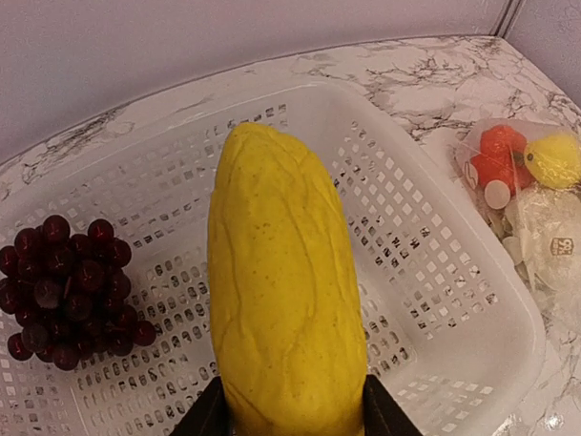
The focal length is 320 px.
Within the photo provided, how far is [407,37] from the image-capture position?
514mm

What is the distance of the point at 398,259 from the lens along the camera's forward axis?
23.3 centimetres

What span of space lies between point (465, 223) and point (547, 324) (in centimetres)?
20.0

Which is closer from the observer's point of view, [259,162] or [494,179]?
[259,162]

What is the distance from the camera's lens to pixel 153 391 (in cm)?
21.0

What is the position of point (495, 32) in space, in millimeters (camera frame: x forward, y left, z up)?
(588, -500, 455)

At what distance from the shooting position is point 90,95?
0.353m

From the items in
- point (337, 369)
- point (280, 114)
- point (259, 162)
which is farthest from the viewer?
point (280, 114)

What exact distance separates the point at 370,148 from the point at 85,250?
0.690ft

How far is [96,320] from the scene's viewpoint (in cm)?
19.4

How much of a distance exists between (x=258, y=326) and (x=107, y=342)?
196 millimetres

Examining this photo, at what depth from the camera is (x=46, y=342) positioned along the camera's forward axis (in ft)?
0.529

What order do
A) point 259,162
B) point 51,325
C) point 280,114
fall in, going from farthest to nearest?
point 280,114 → point 51,325 → point 259,162

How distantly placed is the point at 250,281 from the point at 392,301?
20.1cm

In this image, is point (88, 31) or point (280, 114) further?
point (88, 31)

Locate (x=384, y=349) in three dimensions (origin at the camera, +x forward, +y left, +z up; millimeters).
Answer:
(236, -76, -105)

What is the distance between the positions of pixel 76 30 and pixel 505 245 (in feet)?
1.730

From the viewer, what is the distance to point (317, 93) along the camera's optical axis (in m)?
0.237

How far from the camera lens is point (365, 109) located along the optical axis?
0.728 ft

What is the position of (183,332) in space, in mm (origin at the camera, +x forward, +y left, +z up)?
(237, 86, -91)

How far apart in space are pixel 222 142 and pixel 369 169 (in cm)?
11.1

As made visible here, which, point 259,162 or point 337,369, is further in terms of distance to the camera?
point 259,162

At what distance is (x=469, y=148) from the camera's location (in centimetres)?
32.3
